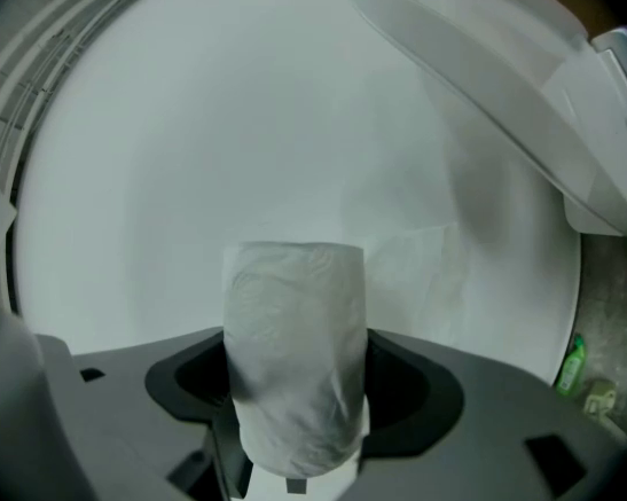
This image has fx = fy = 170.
Estimate how far from the lens point x=206, y=100 is. Answer in cm. A rough figure will do. Number only. -> 15
Does point x=294, y=310 sit beyond the 3.7 cm mark from the camera? -> Yes
How far does the camera sit from point x=358, y=220? Answer in cm. A rough figure will do. Number only. -> 18
Which is the more faraway one, point x=264, y=336 or point x=291, y=227? -> point x=291, y=227
